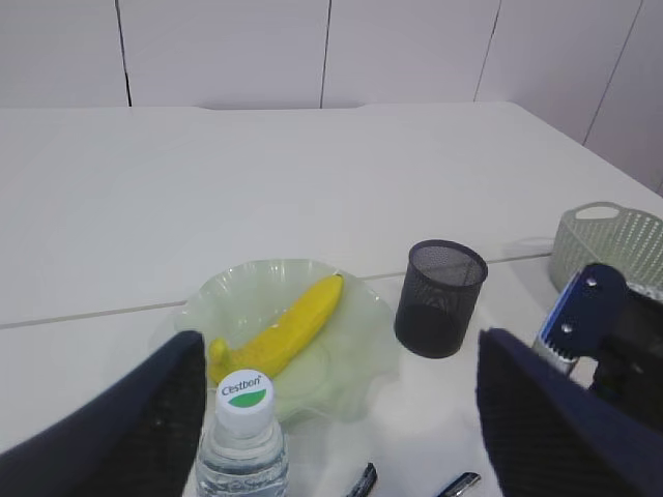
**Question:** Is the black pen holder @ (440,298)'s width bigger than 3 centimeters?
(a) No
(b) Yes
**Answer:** b

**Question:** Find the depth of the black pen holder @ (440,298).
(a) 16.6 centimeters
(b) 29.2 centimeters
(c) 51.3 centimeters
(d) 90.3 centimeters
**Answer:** c

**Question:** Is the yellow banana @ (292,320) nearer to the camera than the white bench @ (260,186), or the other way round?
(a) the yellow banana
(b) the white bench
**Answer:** a

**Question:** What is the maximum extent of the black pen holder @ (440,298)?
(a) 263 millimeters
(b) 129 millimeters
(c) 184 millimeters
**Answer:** b

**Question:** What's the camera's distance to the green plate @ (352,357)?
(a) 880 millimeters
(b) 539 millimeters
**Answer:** b

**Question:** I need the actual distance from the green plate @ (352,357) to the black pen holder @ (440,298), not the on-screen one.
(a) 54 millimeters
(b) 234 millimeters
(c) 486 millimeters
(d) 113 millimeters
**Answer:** d

